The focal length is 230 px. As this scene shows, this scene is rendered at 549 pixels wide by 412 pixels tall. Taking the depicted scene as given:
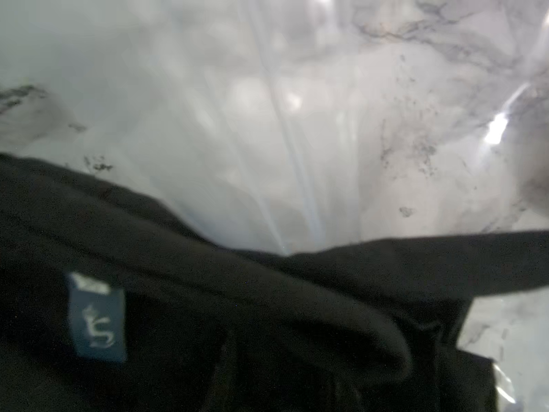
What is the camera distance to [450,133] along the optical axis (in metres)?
0.108

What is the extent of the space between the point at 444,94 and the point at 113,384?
175mm

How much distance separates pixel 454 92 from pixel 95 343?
17.7 centimetres

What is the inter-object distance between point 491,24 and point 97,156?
0.607 feet

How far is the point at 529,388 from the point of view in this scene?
0.366 feet

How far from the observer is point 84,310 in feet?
0.262

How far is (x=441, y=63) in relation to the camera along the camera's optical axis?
0.107 meters

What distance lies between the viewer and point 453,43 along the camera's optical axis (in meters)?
0.106

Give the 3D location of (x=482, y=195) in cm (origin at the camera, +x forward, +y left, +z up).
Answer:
(11.2, -10.2, 0.5)

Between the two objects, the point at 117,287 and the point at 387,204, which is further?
the point at 387,204

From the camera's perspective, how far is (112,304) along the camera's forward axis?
81 millimetres

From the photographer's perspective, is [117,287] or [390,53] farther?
[390,53]

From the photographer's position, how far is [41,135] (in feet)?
0.320

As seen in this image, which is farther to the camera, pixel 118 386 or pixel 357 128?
pixel 357 128

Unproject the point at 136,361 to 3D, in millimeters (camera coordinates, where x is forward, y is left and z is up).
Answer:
(82, 49, -52)

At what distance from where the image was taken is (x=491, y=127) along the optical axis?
0.110m

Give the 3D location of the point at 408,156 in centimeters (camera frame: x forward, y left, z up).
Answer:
(10.8, -6.3, 2.2)

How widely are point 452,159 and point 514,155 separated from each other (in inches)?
1.26

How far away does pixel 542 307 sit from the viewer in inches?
4.39

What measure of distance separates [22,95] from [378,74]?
6.04 inches

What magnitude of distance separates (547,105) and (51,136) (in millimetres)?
226
